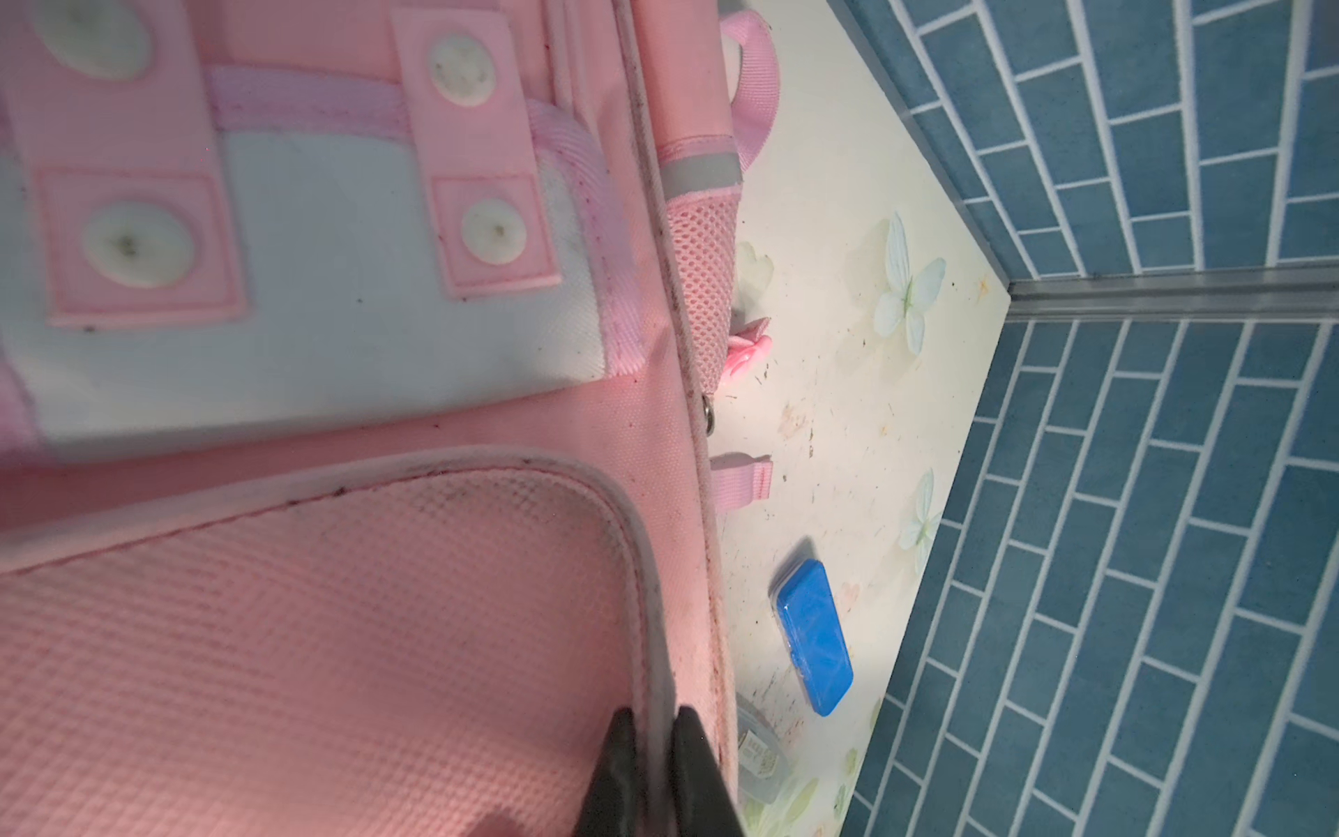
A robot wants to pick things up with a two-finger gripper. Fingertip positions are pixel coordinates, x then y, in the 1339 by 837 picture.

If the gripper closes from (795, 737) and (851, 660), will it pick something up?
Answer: No

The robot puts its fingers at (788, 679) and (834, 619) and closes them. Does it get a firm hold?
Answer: Yes

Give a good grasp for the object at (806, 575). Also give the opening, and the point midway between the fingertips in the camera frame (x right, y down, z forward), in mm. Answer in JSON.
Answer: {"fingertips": [[772, 670], [836, 592]], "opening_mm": 89, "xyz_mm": [130, 136, 395]}

